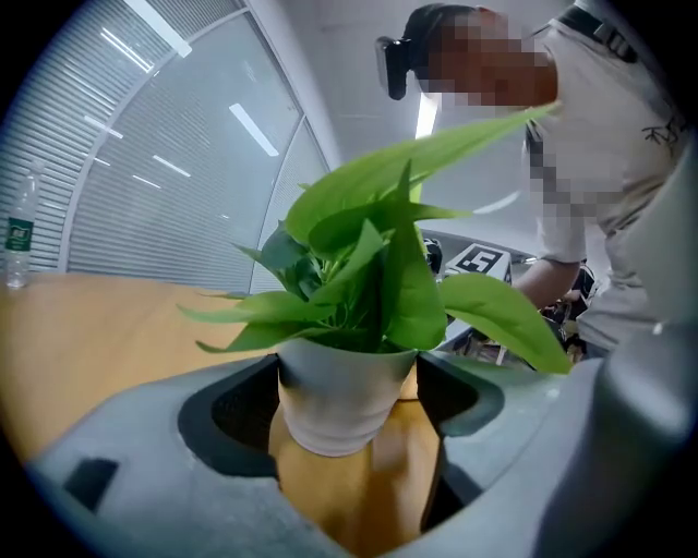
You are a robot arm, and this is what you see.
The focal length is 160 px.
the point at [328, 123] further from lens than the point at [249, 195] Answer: Yep
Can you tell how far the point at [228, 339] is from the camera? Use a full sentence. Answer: The point at [228, 339] sits 225 millimeters from the camera.
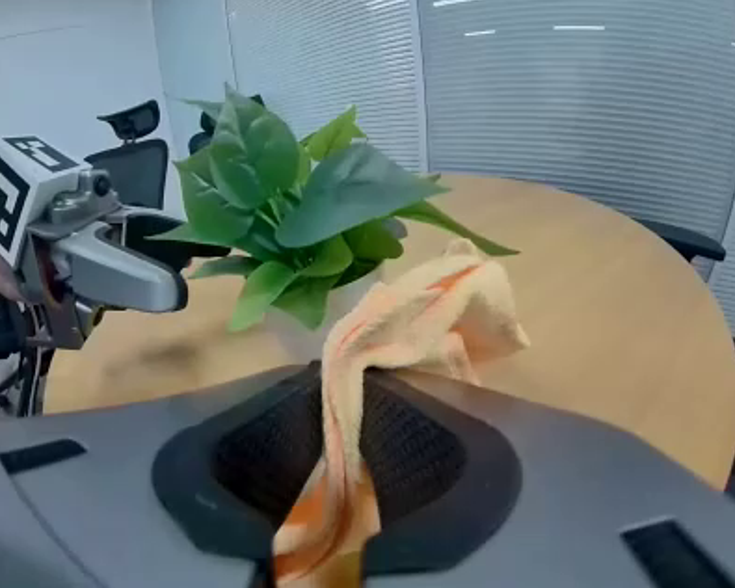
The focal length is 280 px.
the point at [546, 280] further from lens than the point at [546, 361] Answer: Yep
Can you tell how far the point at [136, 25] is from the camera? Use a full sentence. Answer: The point at [136, 25] sits 1212 millimeters from the camera.
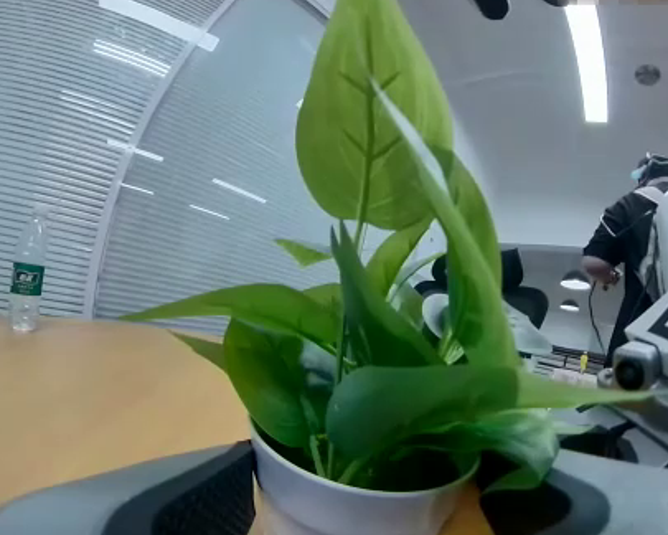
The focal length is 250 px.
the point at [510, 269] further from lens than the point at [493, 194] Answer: Nope
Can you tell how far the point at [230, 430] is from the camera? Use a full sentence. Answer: The point at [230, 430] sits 228 millimeters from the camera.
